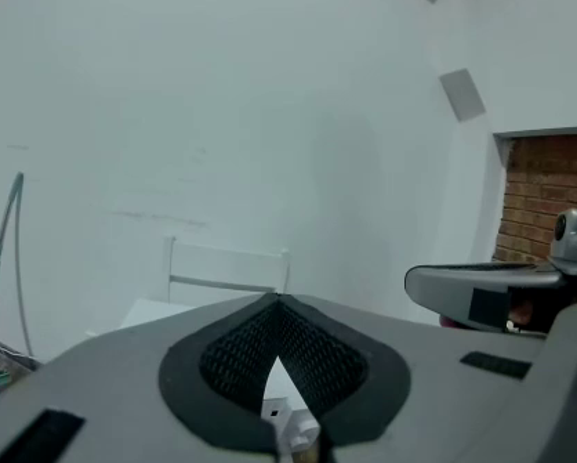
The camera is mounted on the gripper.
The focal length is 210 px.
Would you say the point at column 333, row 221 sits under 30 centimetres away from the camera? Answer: No
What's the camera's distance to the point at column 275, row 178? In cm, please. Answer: 57.1 centimetres
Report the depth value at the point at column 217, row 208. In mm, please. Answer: 550 millimetres
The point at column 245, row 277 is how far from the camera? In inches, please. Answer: 23.5 inches
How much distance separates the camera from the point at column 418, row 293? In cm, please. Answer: 14.3 centimetres
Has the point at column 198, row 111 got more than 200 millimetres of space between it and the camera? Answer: Yes
